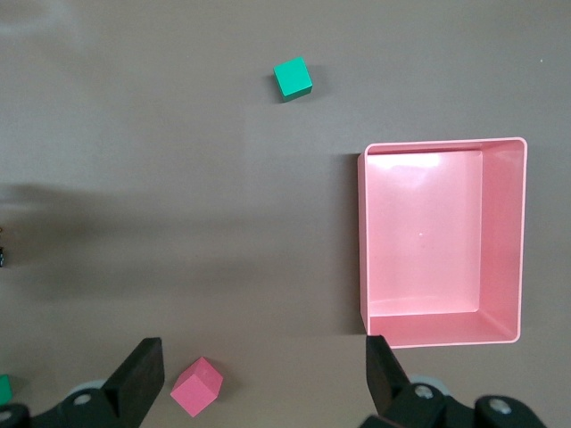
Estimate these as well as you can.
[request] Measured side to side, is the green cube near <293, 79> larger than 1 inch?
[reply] Yes
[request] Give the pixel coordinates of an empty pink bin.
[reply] <362, 241>
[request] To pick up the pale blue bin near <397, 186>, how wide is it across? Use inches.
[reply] Not in view
